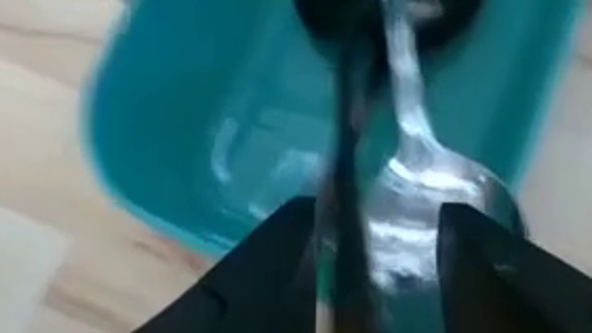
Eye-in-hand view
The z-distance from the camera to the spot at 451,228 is 0.09 meters.
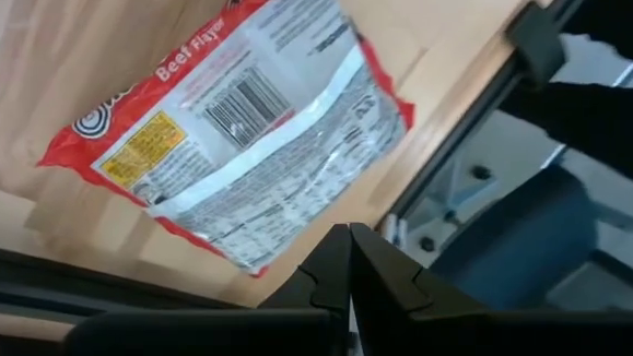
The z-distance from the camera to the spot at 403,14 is 0.19 meters.
